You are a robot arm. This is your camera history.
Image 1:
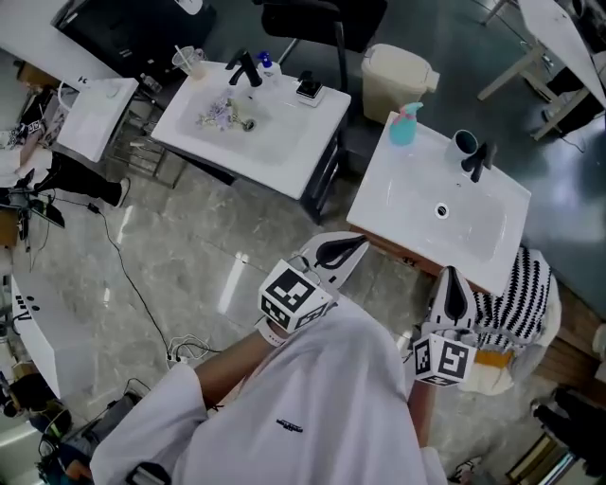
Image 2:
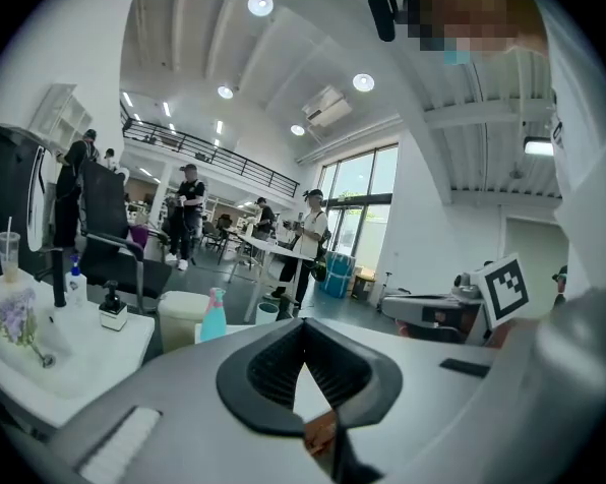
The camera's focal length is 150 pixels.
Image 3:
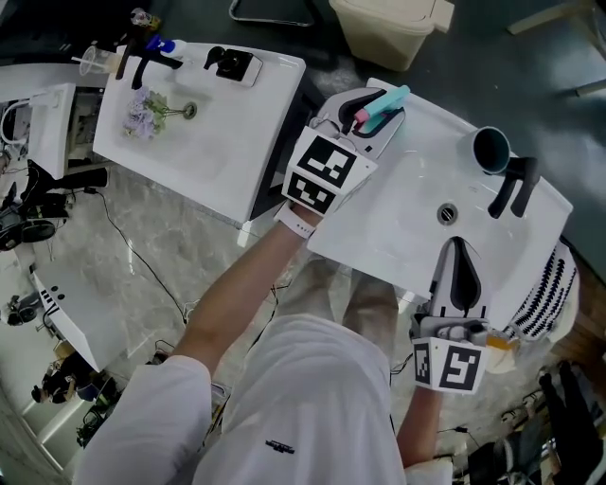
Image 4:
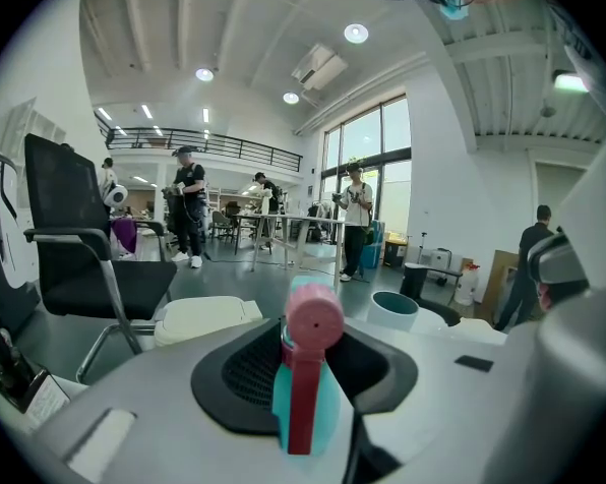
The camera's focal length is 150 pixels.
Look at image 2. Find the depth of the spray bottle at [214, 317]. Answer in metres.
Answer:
0.39 metres
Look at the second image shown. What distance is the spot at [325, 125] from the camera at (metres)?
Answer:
4.50 metres
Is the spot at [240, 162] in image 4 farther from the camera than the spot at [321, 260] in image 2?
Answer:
yes
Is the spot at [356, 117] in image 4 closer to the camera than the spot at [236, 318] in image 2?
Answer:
no
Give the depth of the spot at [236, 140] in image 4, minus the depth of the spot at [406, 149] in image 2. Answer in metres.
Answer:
1.63 metres
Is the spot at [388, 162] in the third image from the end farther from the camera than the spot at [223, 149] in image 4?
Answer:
no
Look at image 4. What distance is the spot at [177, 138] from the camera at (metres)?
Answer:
3.82 metres
